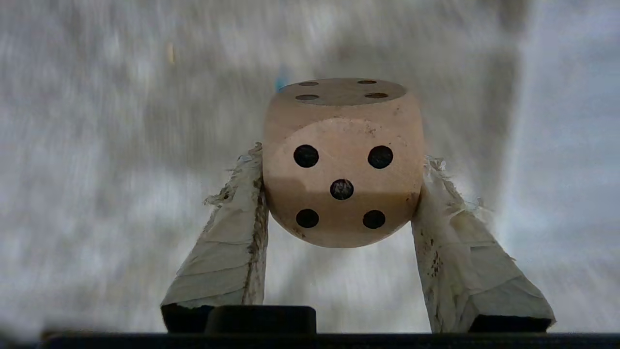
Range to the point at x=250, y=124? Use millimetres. 213 millimetres
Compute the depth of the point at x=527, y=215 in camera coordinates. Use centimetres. 23.3 centimetres
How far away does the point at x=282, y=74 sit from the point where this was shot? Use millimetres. 195 millimetres
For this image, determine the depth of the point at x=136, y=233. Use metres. 0.268 metres
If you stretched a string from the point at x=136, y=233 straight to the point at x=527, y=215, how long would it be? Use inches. 12.5 inches
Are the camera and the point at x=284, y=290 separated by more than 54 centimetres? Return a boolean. false
